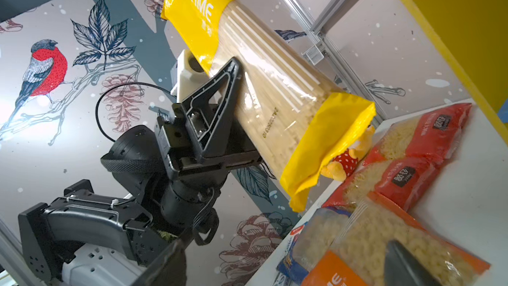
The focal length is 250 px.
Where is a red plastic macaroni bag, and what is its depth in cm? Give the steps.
Location: (425, 135)
Opposite edges: (362, 161), (462, 128)
Apparent size = √((462 - 362)² + (161 - 128)²) = 105 px
Real size ≈ 23.8 cm
Distance from the camera = focal length × real size / apparent size = 250 × 23.8 / 105 = 56.7 cm
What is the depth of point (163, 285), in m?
0.08
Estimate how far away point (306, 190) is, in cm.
18.5
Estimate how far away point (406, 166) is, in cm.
49.1
